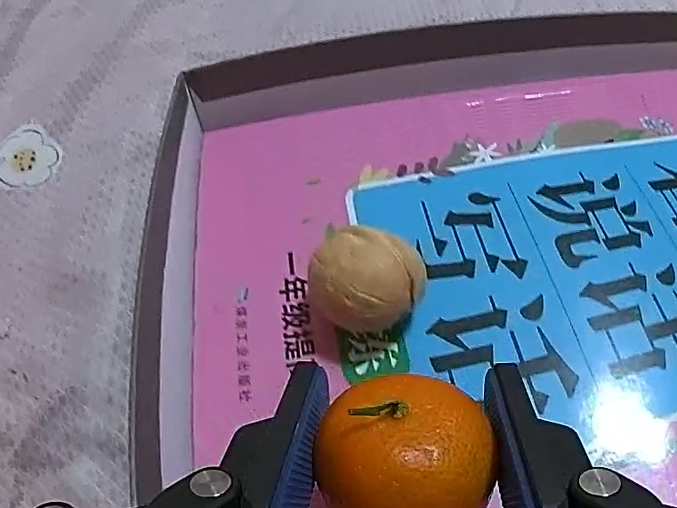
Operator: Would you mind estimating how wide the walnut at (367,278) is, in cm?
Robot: 3.1cm
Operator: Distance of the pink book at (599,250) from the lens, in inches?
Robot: 7.1in
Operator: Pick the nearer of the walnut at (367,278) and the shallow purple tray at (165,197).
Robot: the walnut
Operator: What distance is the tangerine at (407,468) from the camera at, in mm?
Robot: 91mm
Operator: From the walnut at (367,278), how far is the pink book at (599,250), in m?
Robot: 0.083m
